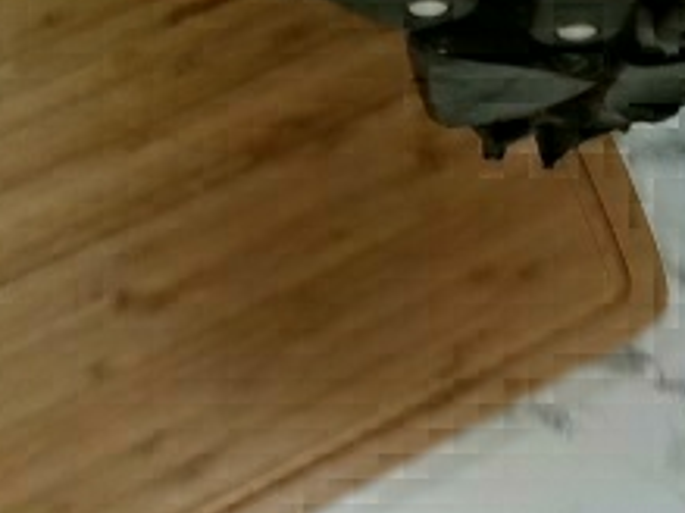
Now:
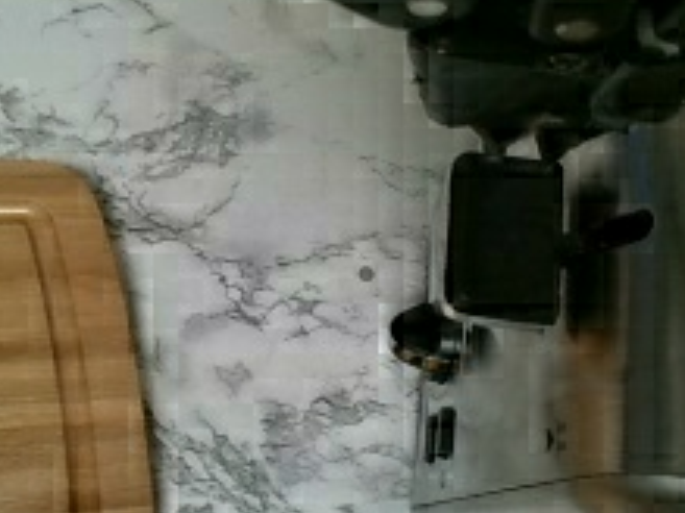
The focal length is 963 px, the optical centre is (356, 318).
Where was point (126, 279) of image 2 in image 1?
out of view
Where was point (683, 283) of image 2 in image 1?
out of view
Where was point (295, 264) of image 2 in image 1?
out of view
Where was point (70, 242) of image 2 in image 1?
out of view
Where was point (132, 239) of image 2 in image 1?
out of view
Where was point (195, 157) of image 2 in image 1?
out of view
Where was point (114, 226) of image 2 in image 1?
out of view
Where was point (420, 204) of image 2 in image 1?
out of view
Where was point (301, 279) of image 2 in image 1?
out of view
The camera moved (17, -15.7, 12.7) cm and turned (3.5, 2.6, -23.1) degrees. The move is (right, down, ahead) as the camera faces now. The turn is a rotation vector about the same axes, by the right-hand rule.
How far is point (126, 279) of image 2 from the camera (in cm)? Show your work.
Match in image 1: out of view, so can't triangulate
Depth by eye ≈ 35.1 cm
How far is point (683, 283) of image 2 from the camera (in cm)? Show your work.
Match in image 1: out of view, so can't triangulate
Depth by eye ≈ 19.8 cm
